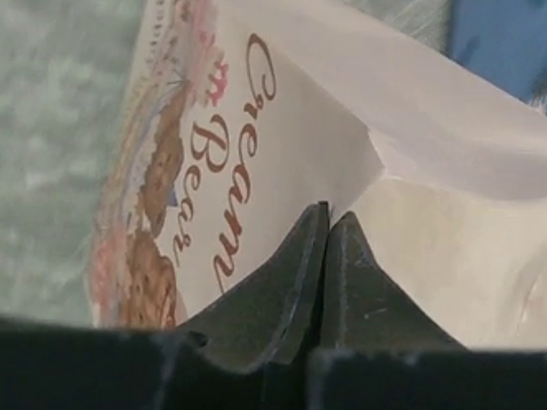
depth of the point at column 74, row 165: 40.4 cm
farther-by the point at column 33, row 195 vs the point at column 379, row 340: 32.9 cm
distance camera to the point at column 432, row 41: 44.5 cm
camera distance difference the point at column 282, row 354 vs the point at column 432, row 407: 4.0 cm
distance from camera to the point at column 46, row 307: 44.6 cm
